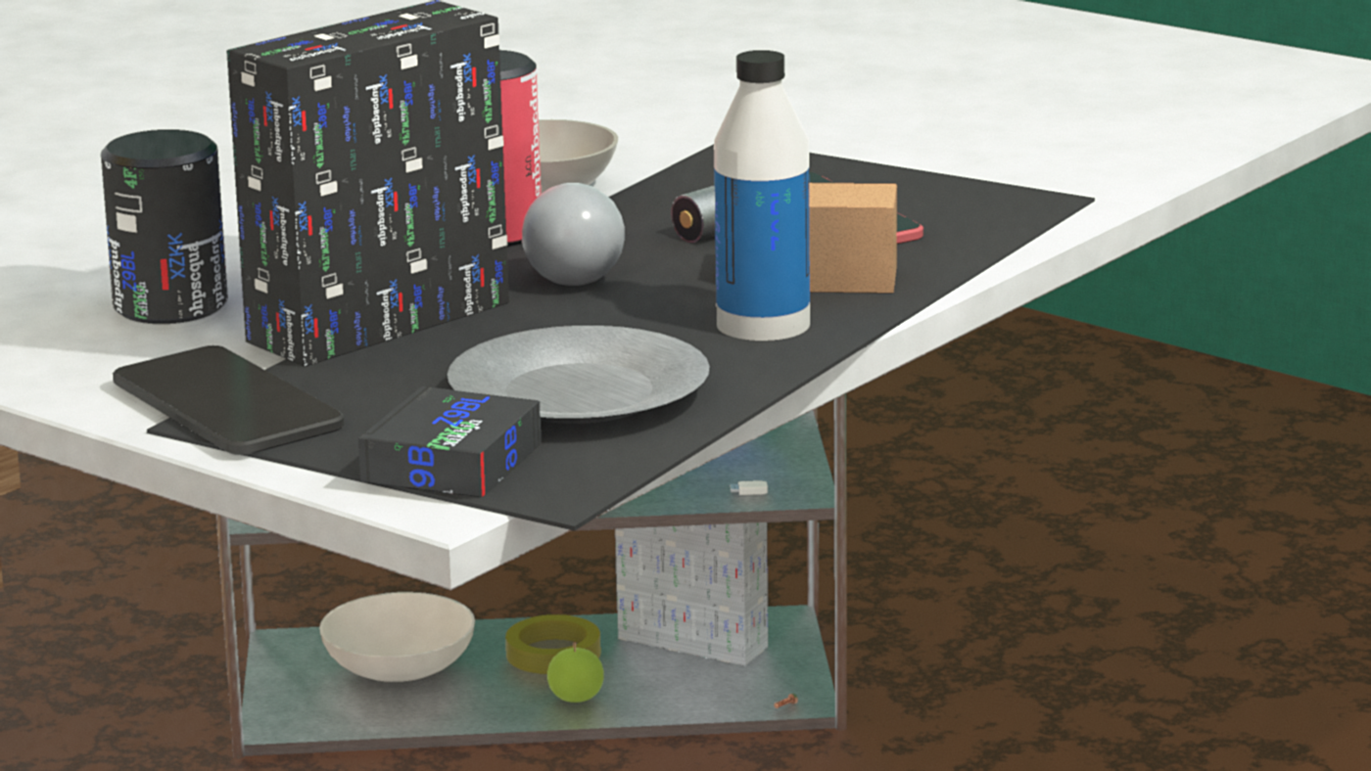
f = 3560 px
Q1. More than 1.3 m between the camera and the bottle at (762, 206)? Write 1 for yes and 0 for no.
A1. 1

Q2. Does the box at (368, 179) sit beyond the 1.4 m mark from the camera? Write 1 for yes and 0 for no.
A2. 1

Q3. Quick one: depth of the spot at pixel (216, 235), in m? Number only.
A3. 2.27

Q4. Which sits further from the lens, the spot at pixel (373, 482) or the spot at pixel (350, 735)?
A4. spot at pixel (350, 735)

